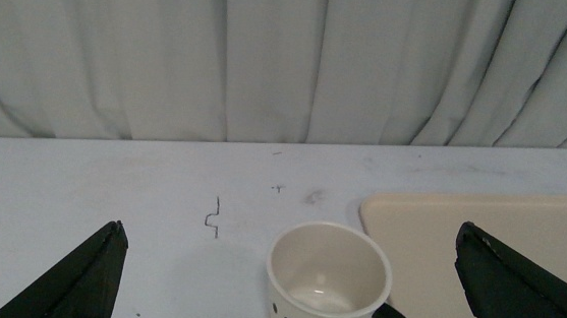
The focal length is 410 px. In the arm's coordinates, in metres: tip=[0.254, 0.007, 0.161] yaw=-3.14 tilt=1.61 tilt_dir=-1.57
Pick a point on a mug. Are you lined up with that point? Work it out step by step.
Mug: at (327, 298)
Where the gripper would land if lowered straight down: below the picture
Offset right in the picture ≈ 0.077 m
Offset up in the picture ≈ 0.191 m
Picture right, in the arm's axes = (cos(yaw), sin(yaw)) = (cos(-3.14), sin(-3.14)) = (-1.000, -0.002)
Picture up, in the arm's axes = (-sin(yaw), cos(yaw)) = (0.002, -1.000)
Move = offset right × picture right + offset up × picture up = 0.077 × (-1.000, -0.002) + 0.191 × (0.002, -1.000) = (-0.077, -0.191) m
Target = tip + move = (0.254, 0.007) + (-0.077, -0.191) = (0.177, -0.184) m
Length of the move = √((-0.077)² + (-0.191)²) = 0.206 m
Lined up (within 0.02 m)? 0.206 ≥ 0.02, so no
